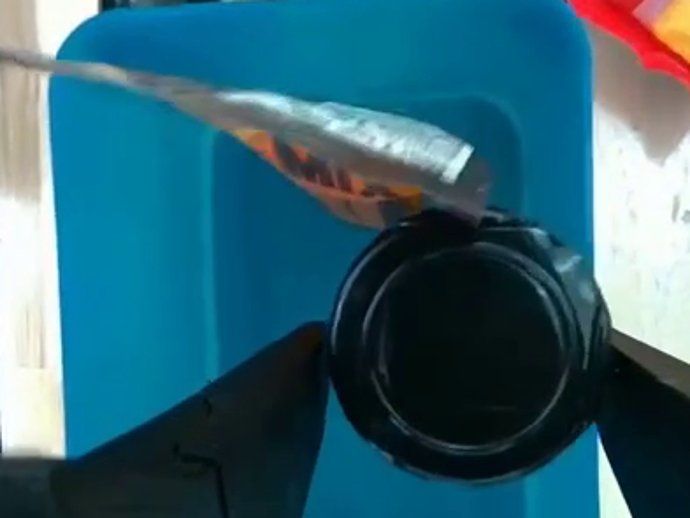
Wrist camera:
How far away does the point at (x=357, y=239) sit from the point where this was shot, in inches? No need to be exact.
Approx. 8 inches
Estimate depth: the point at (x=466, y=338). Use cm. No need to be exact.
Approx. 8 centimeters
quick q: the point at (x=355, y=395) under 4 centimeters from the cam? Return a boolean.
False
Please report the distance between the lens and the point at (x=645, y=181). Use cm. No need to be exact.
Approx. 18 centimeters
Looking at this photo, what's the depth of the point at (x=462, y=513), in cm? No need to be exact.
Approx. 19 centimeters
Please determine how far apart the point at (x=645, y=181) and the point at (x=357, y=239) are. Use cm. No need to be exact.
Approx. 10 centimeters
